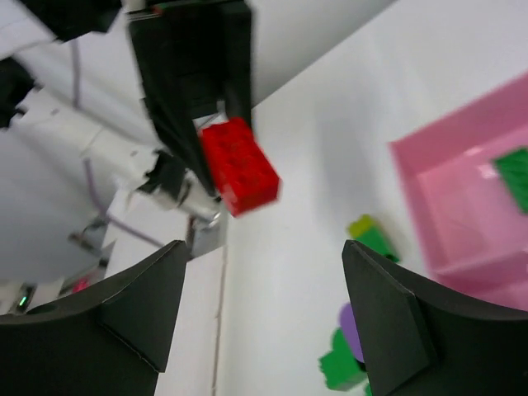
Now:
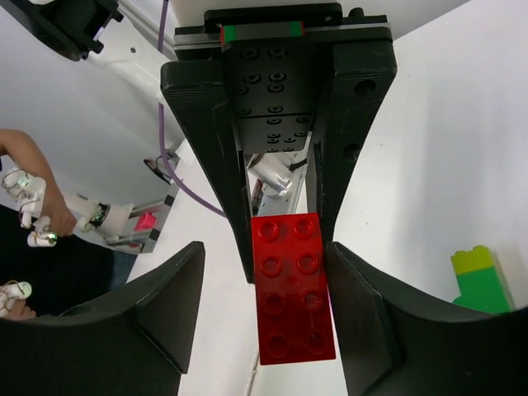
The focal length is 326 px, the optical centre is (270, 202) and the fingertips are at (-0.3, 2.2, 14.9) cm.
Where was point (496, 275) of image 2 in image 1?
[377, 233]
